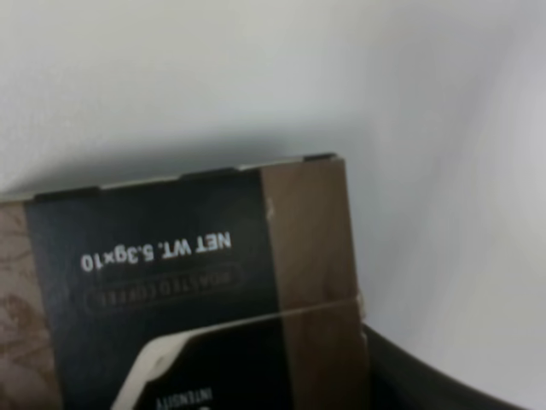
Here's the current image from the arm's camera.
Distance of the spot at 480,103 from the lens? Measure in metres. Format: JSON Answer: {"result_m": 0.138}
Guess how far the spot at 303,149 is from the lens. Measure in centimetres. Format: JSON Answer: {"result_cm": 12.9}
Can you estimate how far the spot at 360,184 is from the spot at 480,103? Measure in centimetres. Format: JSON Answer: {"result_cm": 3.9}
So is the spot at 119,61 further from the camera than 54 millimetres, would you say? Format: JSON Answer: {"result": true}
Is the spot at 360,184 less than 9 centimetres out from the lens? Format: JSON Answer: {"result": false}
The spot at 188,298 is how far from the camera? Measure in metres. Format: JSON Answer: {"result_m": 0.088}
